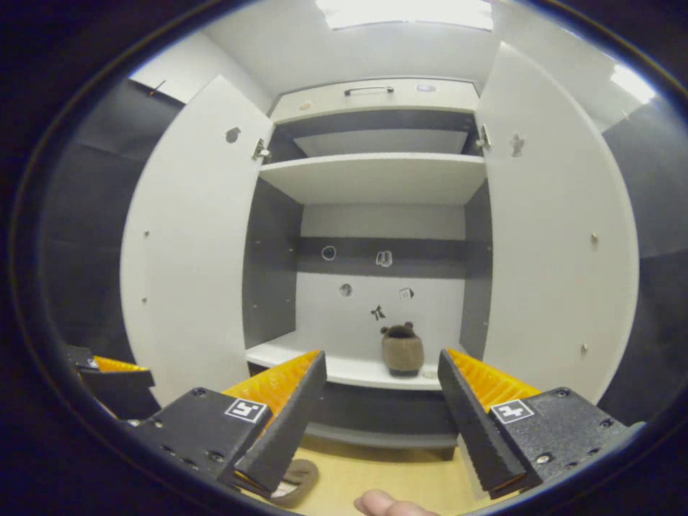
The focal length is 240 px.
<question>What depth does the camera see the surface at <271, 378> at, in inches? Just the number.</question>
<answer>4.2</answer>
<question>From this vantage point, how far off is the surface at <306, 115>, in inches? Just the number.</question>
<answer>19.2</answer>
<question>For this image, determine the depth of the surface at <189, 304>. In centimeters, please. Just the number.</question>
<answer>31.5</answer>
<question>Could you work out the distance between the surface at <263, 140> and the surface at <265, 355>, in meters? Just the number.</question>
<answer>0.569</answer>
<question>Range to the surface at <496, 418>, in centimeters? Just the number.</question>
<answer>5.2</answer>
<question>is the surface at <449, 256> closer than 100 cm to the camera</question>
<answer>yes</answer>
